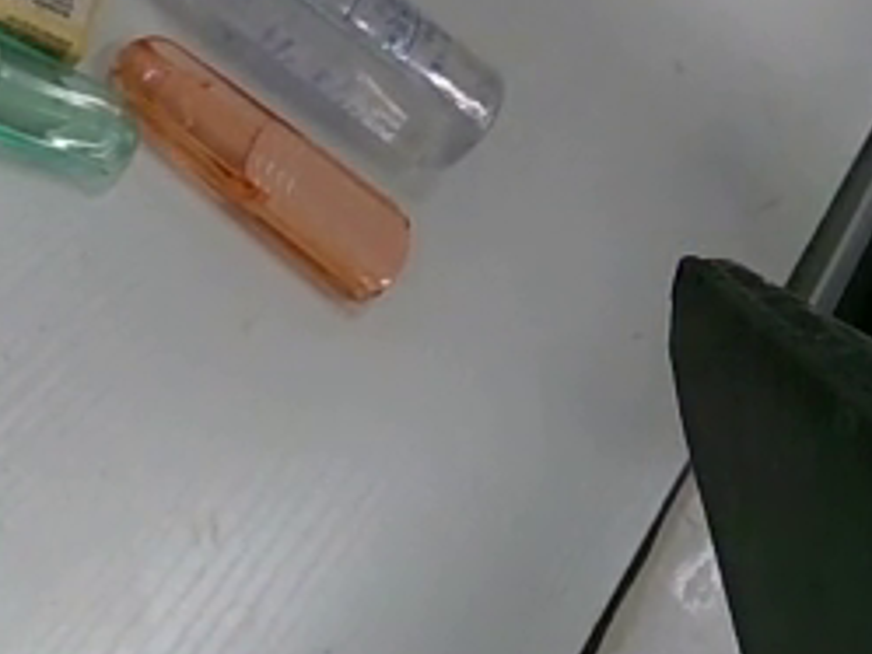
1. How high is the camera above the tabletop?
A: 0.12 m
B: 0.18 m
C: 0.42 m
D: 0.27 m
D
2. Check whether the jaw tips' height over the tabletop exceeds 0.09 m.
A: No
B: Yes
B
